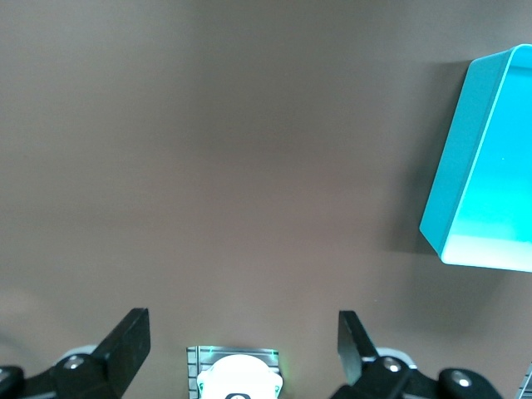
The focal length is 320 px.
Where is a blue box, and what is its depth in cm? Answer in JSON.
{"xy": [477, 216], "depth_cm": 59.3}
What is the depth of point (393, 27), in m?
0.485
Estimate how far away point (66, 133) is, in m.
0.531
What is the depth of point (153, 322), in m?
0.664
